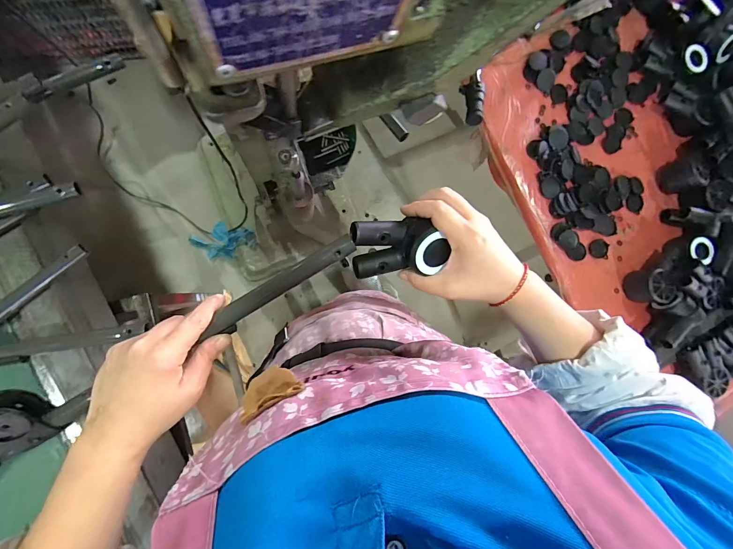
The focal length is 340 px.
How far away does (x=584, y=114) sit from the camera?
602 millimetres

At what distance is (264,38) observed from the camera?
0.112 meters

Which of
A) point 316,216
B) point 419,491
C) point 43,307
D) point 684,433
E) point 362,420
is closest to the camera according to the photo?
point 419,491

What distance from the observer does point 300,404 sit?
22.8 centimetres

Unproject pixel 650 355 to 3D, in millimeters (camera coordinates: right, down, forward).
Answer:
(273, 78, 323)

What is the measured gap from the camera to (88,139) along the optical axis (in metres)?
1.190

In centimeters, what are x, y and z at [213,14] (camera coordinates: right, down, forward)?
(-4.4, -7.4, 9.7)

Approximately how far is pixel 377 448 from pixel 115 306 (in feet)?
2.013

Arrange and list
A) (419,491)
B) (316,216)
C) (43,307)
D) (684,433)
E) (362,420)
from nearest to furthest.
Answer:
(419,491) < (362,420) < (684,433) < (43,307) < (316,216)

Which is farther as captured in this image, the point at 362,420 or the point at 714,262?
the point at 714,262

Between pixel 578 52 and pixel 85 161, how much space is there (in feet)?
4.898

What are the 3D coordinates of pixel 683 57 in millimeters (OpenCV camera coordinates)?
(576, -394, 612)

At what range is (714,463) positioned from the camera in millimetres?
237

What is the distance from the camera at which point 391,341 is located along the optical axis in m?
0.404

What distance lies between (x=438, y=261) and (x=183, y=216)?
123.5cm

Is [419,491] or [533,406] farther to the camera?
[533,406]

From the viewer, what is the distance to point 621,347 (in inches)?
12.07

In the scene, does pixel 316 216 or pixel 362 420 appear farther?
pixel 316 216

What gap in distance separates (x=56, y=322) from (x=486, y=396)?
1.756 feet

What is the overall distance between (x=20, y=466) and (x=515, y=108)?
0.925m

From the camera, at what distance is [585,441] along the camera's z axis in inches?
7.14

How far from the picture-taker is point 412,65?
17.6 centimetres

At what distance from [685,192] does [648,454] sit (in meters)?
0.606
